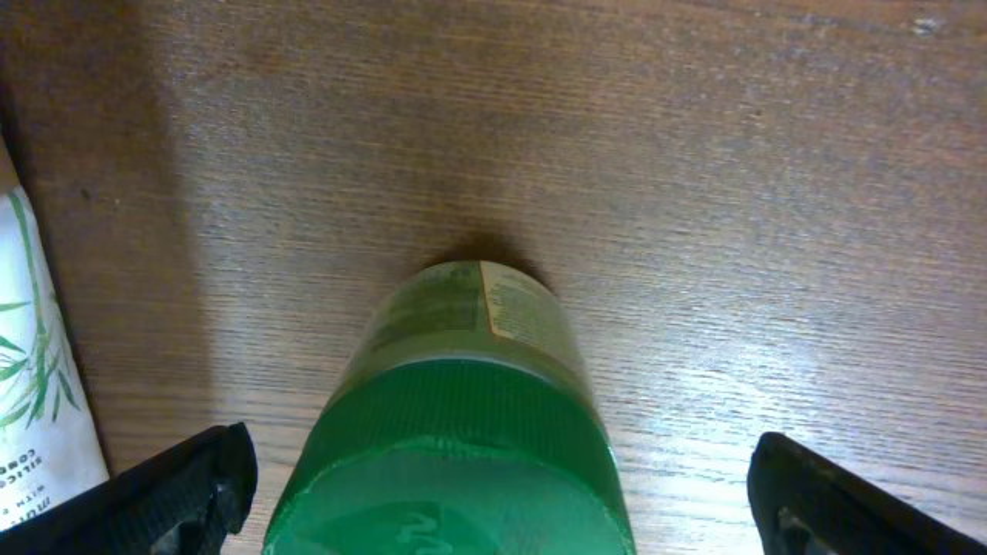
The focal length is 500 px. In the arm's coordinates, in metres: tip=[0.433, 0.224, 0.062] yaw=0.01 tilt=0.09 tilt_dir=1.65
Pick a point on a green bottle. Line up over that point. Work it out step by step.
Green bottle: at (457, 460)
Spot straight below the gripper: (487, 459)
Error right in the image ≈ -0.004 m
Error up in the image ≈ 0.014 m
Image right, in the arm's axes = (cos(yaw), sin(yaw)) = (cos(0.01), sin(0.01)) = (1.000, 0.010)
Image up, in the arm's axes = (-sin(yaw), cos(yaw)) = (-0.010, 1.000)
Move = error right * image right + error up * image up = -0.004 * (1.000, 0.010) + 0.014 * (-0.010, 1.000) = (-0.004, 0.014) m
Goal = tip + move = (0.433, 0.224) + (-0.004, 0.014) = (0.429, 0.238) m
Distance to move = sqrt((-0.004)^2 + 0.014^2) = 0.015 m
Lined up before moving (within 0.02 m)? 0.015 < 0.02, so yes
